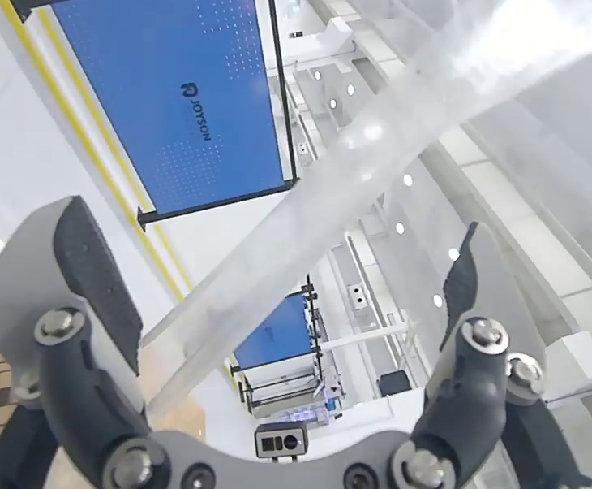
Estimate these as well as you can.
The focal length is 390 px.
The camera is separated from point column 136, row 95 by 2.0 meters.
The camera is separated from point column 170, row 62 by 1.9 meters.
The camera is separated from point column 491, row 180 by 8.4 meters.
